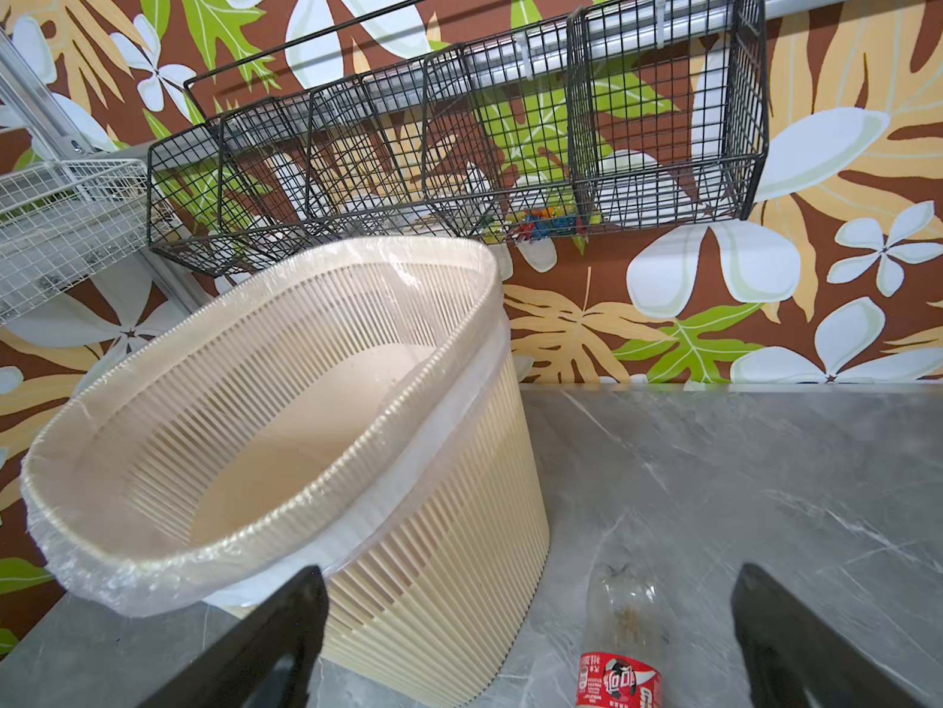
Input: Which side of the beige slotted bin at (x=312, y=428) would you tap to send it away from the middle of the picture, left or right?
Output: Right.
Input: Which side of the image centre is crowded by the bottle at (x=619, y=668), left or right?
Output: Right.
